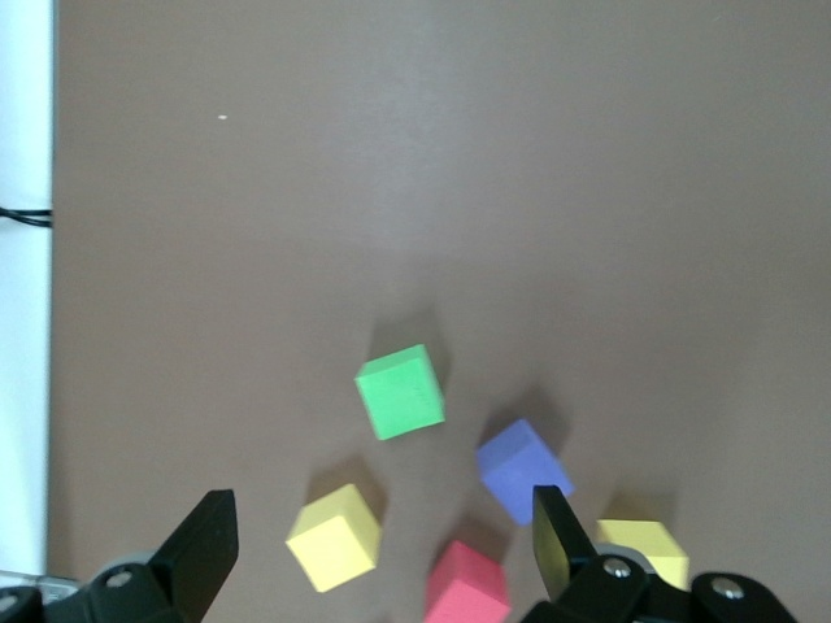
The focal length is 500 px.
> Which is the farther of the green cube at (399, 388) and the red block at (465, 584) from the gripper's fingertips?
The red block.
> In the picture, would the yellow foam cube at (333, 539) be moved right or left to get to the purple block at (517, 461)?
Right.
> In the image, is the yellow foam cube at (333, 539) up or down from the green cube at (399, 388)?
Down.
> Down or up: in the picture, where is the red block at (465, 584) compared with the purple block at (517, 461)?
Down.
